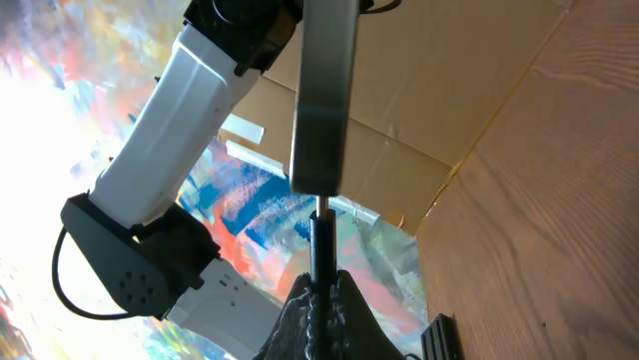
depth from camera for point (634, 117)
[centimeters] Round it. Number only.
36
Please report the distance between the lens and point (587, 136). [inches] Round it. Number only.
16
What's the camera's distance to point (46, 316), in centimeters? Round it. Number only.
132
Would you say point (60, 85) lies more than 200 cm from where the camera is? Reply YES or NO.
NO.
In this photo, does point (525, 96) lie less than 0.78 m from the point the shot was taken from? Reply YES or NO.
YES.
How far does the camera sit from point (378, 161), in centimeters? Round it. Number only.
82
